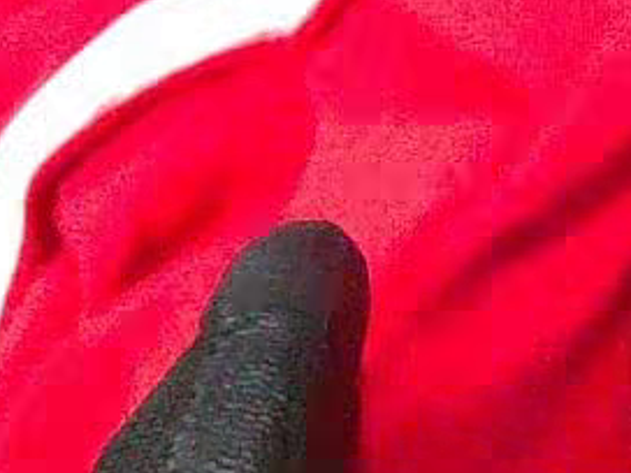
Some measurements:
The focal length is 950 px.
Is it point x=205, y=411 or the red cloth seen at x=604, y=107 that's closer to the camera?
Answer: point x=205, y=411
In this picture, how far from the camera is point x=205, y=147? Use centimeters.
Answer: about 17.5 cm
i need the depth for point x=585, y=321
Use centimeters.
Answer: about 9.8 cm
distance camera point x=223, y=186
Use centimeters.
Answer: about 17.2 cm
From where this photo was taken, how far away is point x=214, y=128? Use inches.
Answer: about 6.9 in
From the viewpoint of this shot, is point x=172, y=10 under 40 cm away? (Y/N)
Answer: Y
